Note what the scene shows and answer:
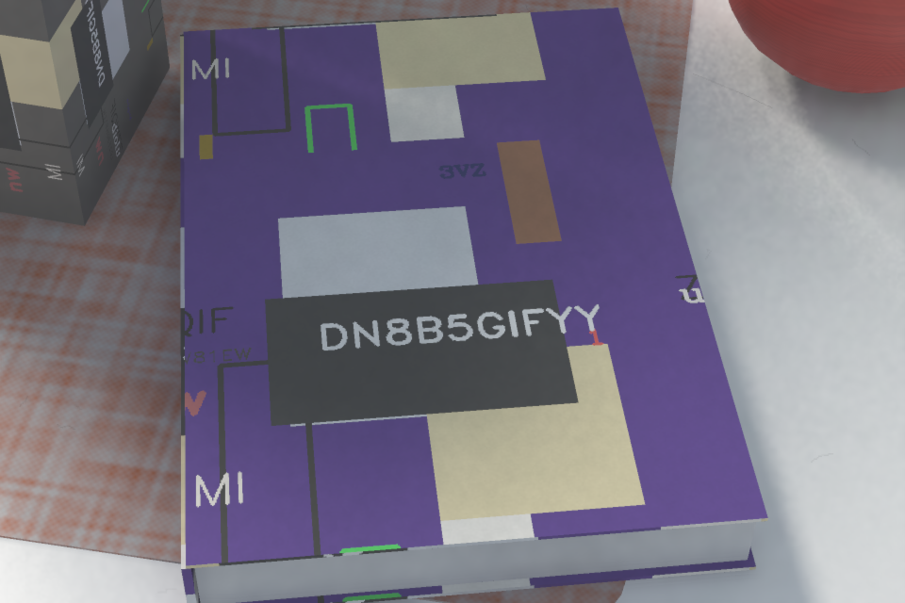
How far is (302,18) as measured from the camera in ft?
1.657

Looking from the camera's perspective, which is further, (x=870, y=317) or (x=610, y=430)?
(x=870, y=317)

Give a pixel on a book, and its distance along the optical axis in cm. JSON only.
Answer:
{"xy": [441, 318], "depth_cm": 39.6}

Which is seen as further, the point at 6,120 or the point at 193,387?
the point at 6,120

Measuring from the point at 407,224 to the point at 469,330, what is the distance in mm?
38

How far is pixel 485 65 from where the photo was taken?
0.461 m

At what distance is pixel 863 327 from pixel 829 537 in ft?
0.217

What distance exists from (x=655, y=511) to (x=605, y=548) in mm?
14

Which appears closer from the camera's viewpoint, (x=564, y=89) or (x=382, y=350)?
(x=382, y=350)

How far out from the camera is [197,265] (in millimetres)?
407

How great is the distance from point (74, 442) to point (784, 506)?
162 mm

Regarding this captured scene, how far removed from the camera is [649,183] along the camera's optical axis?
16.92 inches

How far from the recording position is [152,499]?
0.382m

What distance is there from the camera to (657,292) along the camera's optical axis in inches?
15.88

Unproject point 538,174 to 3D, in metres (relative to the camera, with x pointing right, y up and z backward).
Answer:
(0.022, 0.032, -0.431)

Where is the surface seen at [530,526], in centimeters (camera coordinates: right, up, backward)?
(1.6, -4.7, -35.6)

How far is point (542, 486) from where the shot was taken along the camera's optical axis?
0.363 meters

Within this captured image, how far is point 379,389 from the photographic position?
38.1cm
